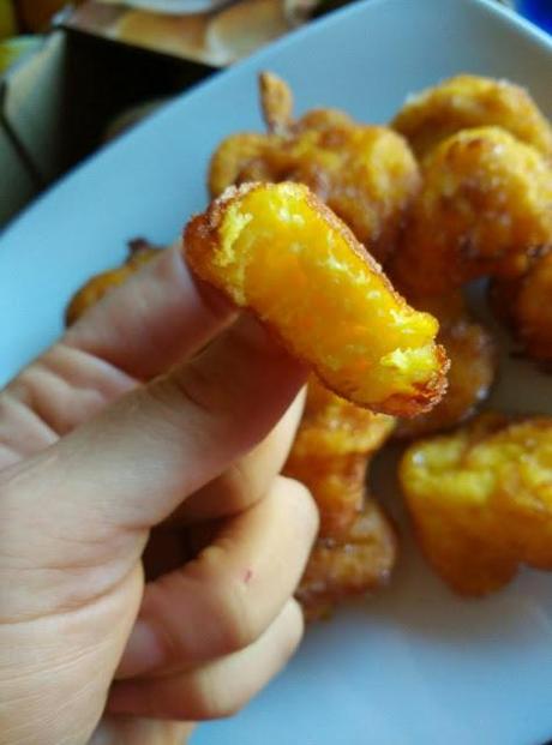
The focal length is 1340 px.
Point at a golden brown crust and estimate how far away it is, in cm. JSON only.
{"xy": [313, 298], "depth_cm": 21.5}
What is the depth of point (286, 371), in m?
0.24
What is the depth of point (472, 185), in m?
0.32
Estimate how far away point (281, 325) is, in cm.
22.0
